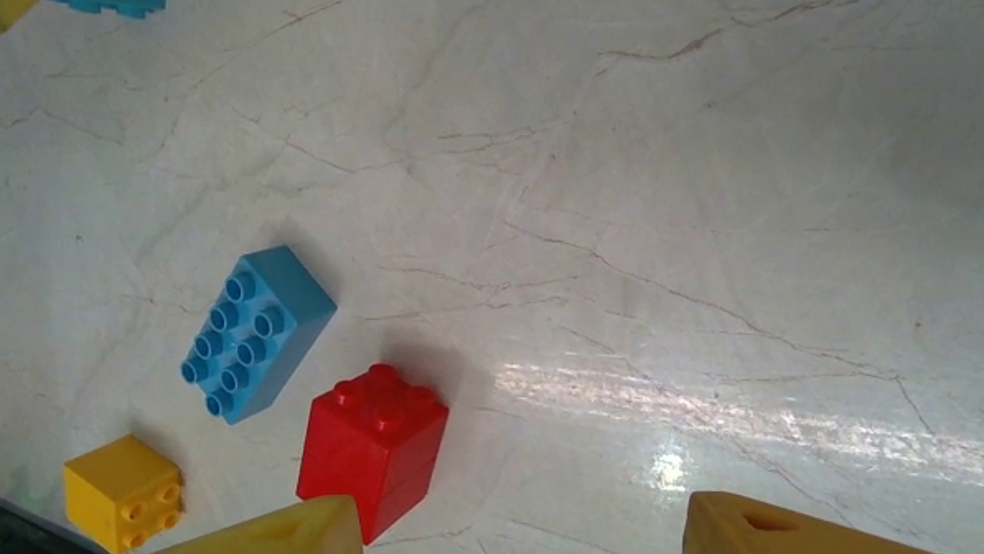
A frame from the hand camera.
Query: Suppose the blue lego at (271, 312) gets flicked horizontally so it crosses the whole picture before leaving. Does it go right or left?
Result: Right.
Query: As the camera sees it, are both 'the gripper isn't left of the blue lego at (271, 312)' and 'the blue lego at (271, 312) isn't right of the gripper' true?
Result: Yes.
